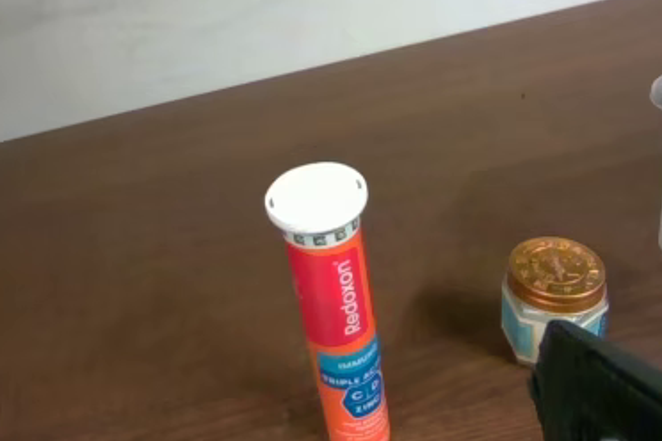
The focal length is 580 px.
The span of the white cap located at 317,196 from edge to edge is 3.2 centimeters.
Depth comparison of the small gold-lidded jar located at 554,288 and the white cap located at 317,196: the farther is the small gold-lidded jar.
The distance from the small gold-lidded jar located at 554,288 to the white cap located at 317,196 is 12.7 centimeters.
